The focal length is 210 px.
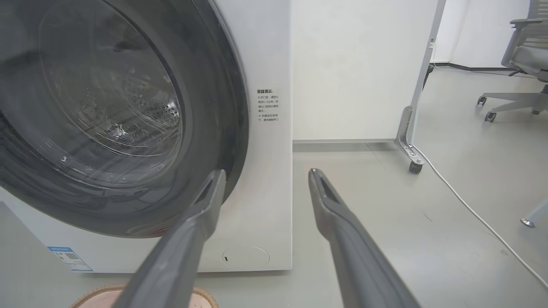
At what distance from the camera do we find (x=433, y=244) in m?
0.621

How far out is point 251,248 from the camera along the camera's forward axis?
0.502 meters

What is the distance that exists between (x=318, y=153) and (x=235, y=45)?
929mm

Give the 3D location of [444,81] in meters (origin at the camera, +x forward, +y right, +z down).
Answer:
(2.335, 1.947, -1.028)

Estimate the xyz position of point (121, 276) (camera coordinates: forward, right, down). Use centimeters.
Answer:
(58.0, -43.3, 29.9)

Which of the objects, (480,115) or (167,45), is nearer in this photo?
(167,45)

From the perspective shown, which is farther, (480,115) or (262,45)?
(480,115)

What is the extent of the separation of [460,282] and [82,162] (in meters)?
0.899

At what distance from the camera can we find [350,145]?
1.190 meters

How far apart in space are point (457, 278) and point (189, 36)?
0.780 m

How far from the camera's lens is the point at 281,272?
0.587 meters

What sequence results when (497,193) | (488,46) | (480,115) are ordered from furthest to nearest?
(488,46), (480,115), (497,193)

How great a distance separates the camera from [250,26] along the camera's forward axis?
0.259m

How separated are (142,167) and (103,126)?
97mm

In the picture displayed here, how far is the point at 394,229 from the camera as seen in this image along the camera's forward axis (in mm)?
683

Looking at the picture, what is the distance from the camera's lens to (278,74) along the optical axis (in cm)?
29.2

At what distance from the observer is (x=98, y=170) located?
1.262 feet

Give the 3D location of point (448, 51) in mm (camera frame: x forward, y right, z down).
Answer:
(2914, 2509, -1722)

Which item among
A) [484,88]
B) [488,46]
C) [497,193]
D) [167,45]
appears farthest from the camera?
[488,46]

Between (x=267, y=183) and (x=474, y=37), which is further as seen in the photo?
(x=474, y=37)

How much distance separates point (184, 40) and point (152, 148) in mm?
212

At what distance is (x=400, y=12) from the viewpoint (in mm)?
732

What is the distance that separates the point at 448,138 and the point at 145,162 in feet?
4.859
